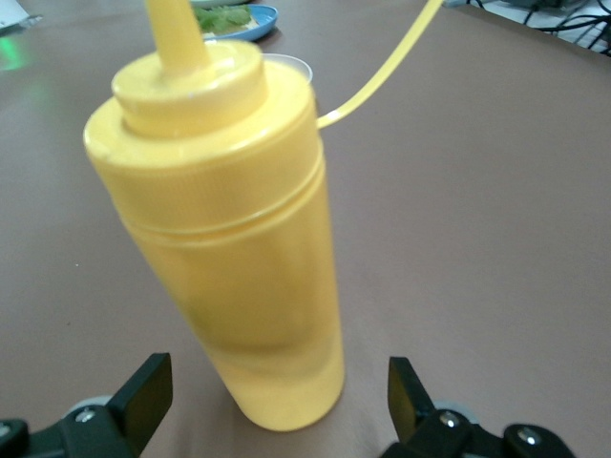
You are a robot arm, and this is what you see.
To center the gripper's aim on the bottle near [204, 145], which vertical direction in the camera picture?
up
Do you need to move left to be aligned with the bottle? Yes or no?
yes
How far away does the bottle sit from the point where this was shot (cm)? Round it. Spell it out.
eight centimetres
